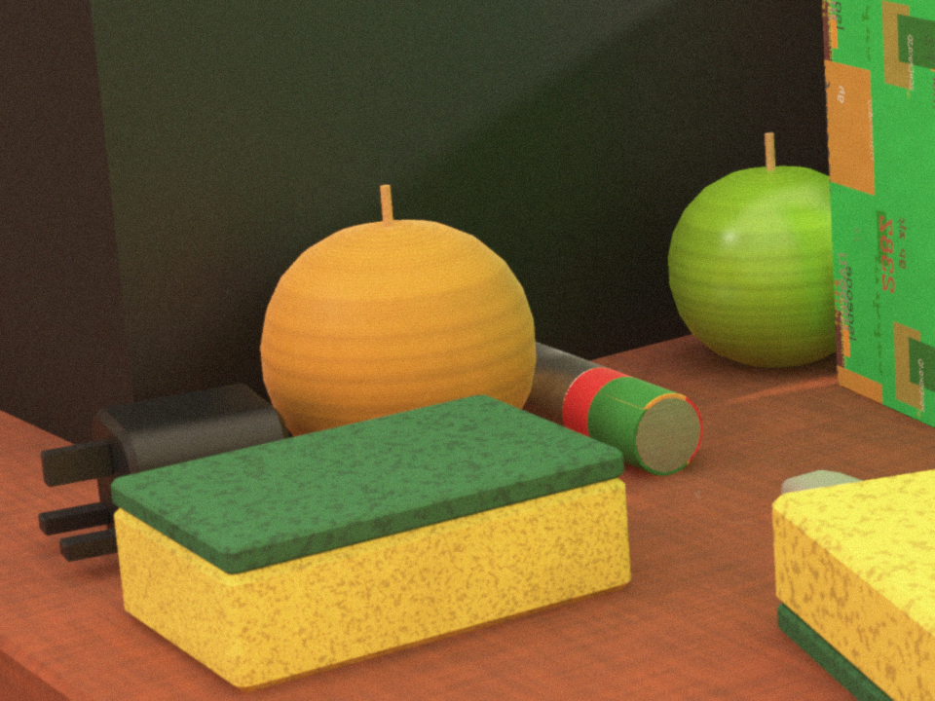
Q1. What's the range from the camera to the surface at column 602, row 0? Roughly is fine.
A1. 784 mm

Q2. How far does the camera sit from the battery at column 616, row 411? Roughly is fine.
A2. 696 mm

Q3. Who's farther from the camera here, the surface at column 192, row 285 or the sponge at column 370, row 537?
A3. The surface at column 192, row 285

